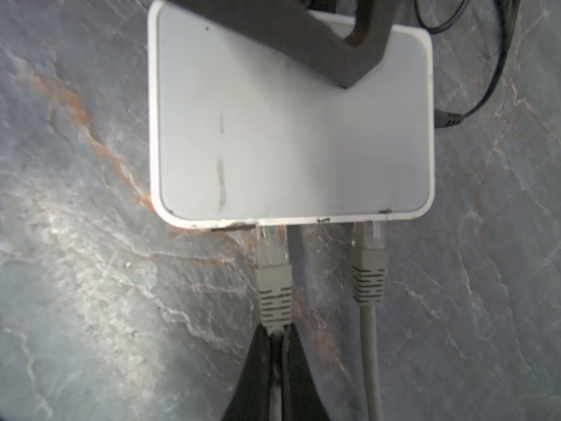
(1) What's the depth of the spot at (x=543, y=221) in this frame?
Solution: Around 14.4 centimeters
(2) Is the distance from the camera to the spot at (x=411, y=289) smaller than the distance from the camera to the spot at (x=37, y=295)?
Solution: No
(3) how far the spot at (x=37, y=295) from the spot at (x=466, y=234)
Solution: Around 19.4 centimeters
